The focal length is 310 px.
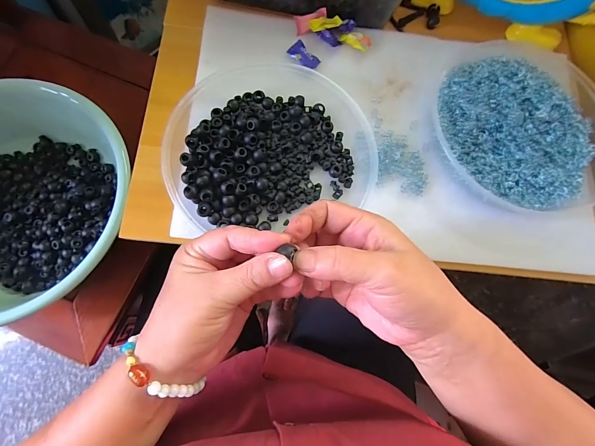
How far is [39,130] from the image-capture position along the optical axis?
0.456 metres

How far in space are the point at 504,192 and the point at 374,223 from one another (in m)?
0.261

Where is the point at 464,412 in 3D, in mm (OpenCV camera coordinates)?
(124, 141, 237)

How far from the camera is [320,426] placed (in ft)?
0.691

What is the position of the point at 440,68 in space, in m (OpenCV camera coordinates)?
(0.205, -0.224, 0.451)

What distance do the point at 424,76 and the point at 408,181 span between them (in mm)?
172

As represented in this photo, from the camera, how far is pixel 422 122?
41.5cm

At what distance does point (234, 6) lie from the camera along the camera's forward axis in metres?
0.445

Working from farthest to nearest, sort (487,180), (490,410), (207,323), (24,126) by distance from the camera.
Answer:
(24,126), (487,180), (490,410), (207,323)

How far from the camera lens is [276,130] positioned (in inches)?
14.92

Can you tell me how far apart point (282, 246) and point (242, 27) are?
1.252 feet

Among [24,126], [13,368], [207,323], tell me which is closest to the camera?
[207,323]

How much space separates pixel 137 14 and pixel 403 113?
0.985 m

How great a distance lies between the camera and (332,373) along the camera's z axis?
31.2 centimetres

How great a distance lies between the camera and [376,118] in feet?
1.340

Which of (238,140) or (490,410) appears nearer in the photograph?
(490,410)

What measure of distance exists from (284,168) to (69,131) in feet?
1.155

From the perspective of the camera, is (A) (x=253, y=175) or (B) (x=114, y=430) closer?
(B) (x=114, y=430)

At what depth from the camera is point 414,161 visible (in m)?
0.394

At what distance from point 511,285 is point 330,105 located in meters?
0.911

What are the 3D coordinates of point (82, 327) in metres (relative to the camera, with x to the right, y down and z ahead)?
(-0.292, 0.142, 0.407)

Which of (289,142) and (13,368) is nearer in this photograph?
(289,142)

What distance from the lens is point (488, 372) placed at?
0.682 feet
